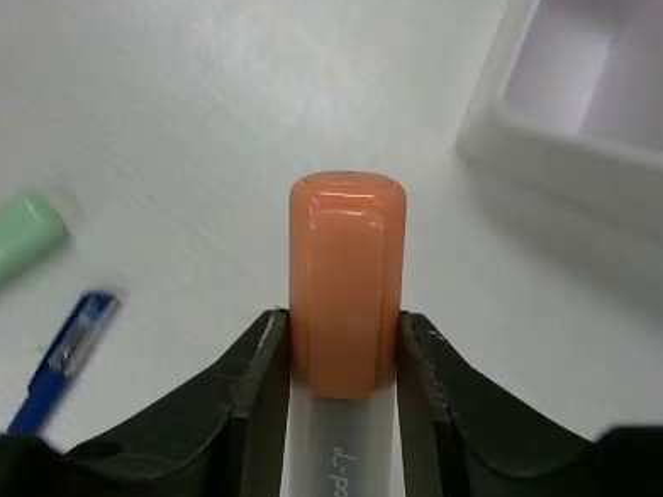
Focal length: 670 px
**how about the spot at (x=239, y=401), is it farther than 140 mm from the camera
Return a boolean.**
False

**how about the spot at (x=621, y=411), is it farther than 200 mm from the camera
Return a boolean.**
True

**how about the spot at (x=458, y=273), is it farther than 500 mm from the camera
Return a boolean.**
False

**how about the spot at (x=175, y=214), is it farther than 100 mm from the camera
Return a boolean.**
True

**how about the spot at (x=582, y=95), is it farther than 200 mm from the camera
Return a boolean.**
True

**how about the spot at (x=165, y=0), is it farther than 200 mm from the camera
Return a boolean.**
True

